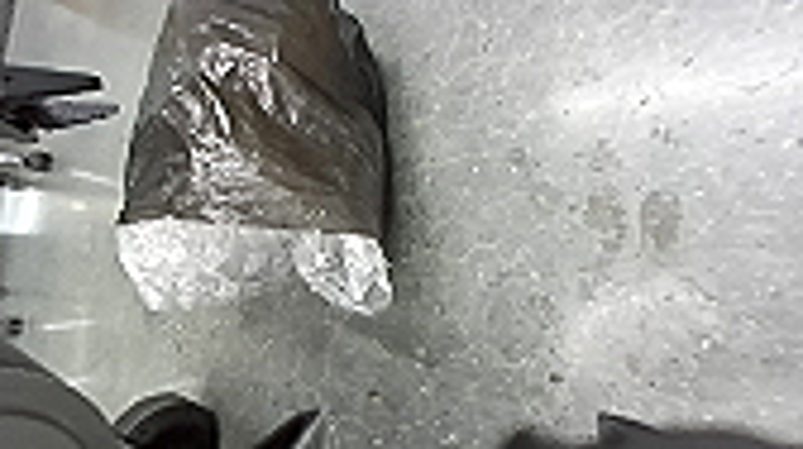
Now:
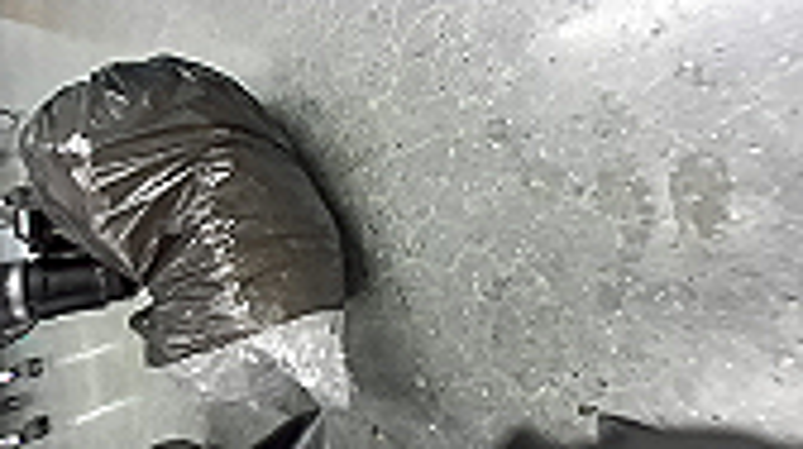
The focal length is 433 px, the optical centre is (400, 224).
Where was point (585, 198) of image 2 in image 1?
[577, 215]
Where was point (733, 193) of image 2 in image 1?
[682, 221]
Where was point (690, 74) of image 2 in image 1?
[662, 134]
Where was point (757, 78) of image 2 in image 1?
[706, 144]
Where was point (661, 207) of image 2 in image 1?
[631, 227]
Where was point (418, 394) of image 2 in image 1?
[416, 362]
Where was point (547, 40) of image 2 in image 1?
[564, 96]
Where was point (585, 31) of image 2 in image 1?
[593, 94]
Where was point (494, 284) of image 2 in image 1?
[496, 275]
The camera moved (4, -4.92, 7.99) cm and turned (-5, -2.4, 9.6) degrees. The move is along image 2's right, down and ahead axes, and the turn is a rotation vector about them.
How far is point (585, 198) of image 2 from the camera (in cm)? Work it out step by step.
Match in image 1: (577, 215)
Lens distortion: small
Corrected for the turn = (577, 215) rotated by (5, 2.4, -9.6) degrees = (593, 145)
Disparity in y = 145 - 198 = -53 px
Pixels from centre = 145 - 224 = -79 px
Depth = (focal length · move down - pixels from centre · move ahead) / disparity = (433 · (-4.92) - (-79) · 7.99) / (-53) = (-2130.36 - (-631.21)) / (-53) = -1499.15 / (-53) = 28.3 cm
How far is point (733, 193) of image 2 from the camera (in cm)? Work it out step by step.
Match in image 1: (682, 221)
Lens distortion: small
Corrected for the turn = (682, 221) rotated by (5, 2.4, -9.6) degrees = (703, 132)
Disparity in y = 132 - 193 = -61 px
Pixels from centre = 132 - 224 = -92 px
Depth = (focal length · move down - pixels from centre · move ahead) / disparity = (433 · (-4.92) - (-92) · 7.99) / (-61) = (-2130.36 - (-735.08)) / (-61) = -1395.28 / (-61) = 22.9 cm
